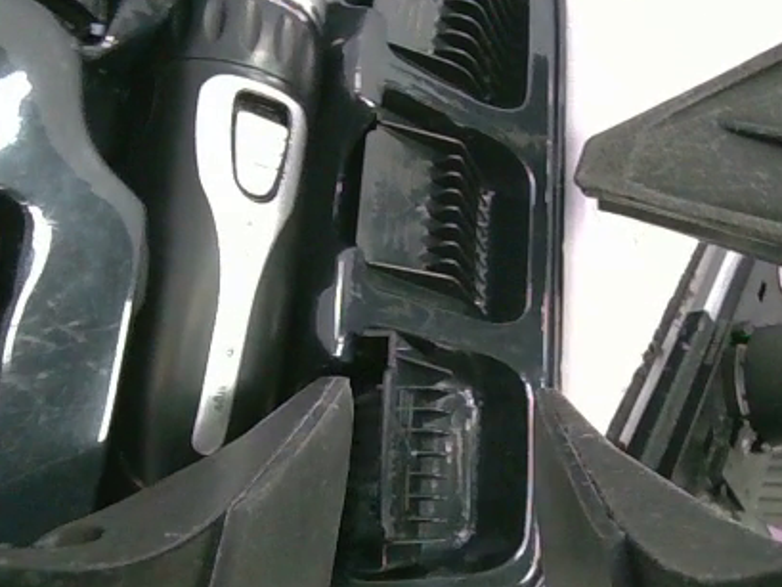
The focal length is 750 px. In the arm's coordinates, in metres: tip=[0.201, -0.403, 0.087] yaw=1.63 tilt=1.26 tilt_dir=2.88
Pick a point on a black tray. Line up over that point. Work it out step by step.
Black tray: pixel (547, 228)
Spot straight below the gripper: (357, 418)
Gap right in the image ≈ 0.056 m
Gap up in the image ≈ 0.057 m
Image right, in the arm's axes = (cos(yaw), sin(yaw)) = (cos(1.63), sin(1.63)) = (-0.059, 0.998)
Image up, in the arm's axes = (-sin(yaw), cos(yaw)) = (-0.998, -0.059)
Move = gap right × image right + gap up × image up = 0.056 × (-0.059, 0.998) + 0.057 × (-0.998, -0.059) = (-0.060, 0.053) m
Goal = tip + move = (0.201, -0.403) + (-0.060, 0.053) = (0.141, -0.350) m
Distance to move = √((-0.060)² + 0.053²) = 0.080 m
Lined up already (within 0.02 m)? 0.080 ≥ 0.02, so no
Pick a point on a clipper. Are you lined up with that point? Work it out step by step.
Clipper: pixel (232, 171)
Spot straight below the gripper: (357, 418)
Gap right in the image ≈ -0.036 m
Gap up in the image ≈ 0.046 m
Image right, in the arm's axes = (cos(yaw), sin(yaw)) = (cos(1.63), sin(1.63)) = (-0.059, 0.998)
Image up, in the arm's axes = (-sin(yaw), cos(yaw)) = (-0.998, -0.059)
Move = gap right × image right + gap up × image up = -0.036 × (-0.059, 0.998) + 0.046 × (-0.998, -0.059) = (-0.044, -0.039) m
Goal = tip + move = (0.201, -0.403) + (-0.044, -0.039) = (0.157, -0.442) m
Distance to move = √((-0.044)² + (-0.039)²) = 0.059 m
Lined up (within 0.02 m)? 0.059 ≥ 0.02, so no
